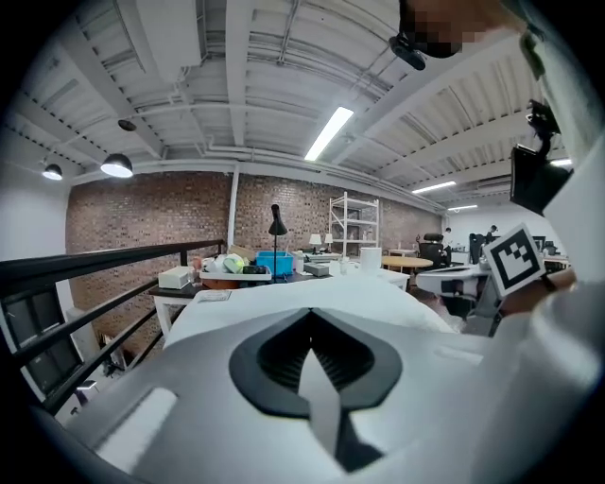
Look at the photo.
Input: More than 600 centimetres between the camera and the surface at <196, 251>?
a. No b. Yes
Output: a. No
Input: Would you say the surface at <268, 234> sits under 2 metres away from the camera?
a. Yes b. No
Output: b. No
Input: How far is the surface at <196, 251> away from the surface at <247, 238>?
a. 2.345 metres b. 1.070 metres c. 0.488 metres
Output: b. 1.070 metres
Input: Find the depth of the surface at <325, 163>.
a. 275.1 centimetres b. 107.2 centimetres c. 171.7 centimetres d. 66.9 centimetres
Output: a. 275.1 centimetres
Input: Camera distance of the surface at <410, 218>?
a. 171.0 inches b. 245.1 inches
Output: a. 171.0 inches
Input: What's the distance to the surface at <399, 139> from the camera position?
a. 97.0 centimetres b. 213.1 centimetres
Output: b. 213.1 centimetres
